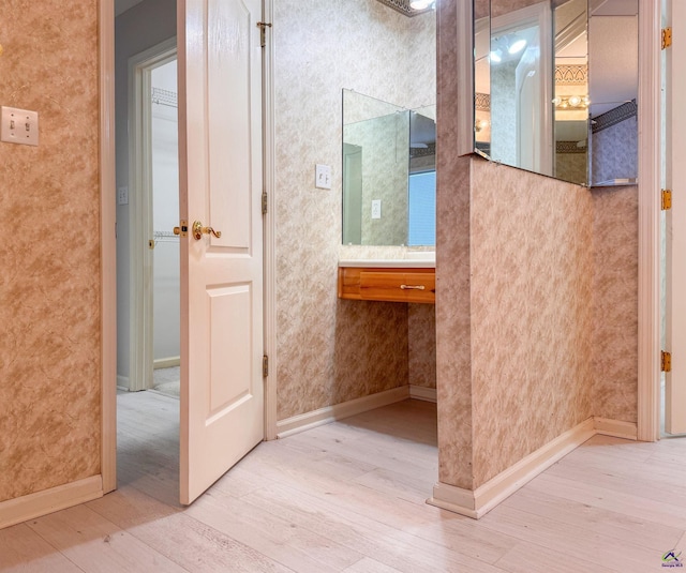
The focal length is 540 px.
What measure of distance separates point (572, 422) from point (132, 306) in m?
2.47

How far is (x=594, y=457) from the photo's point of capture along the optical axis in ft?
6.82

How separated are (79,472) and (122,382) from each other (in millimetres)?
1704

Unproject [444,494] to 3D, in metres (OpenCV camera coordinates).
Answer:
(0.31, 0.63, 1.65)

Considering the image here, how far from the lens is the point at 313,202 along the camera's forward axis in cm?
253

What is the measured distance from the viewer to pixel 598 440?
90.2 inches

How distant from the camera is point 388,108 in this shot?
299cm

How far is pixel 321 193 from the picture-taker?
2.57 meters

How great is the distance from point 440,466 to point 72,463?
115 centimetres

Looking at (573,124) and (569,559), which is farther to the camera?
(573,124)

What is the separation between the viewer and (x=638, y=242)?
90.0 inches

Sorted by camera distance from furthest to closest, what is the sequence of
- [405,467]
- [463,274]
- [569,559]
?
[405,467], [463,274], [569,559]

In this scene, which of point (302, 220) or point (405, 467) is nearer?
point (405, 467)

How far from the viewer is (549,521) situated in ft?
5.06

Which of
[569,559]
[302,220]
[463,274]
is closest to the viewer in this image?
[569,559]

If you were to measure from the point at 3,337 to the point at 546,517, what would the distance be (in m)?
1.64

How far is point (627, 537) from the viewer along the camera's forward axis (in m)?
1.45

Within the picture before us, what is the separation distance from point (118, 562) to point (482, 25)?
5.94 feet

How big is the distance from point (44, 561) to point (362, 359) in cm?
170

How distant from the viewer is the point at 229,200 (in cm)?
194

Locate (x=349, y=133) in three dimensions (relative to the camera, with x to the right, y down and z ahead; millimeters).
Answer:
(35, -774, 2738)

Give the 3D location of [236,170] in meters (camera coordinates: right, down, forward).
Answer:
(-0.39, -0.43, 2.00)

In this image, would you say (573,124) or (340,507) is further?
(573,124)
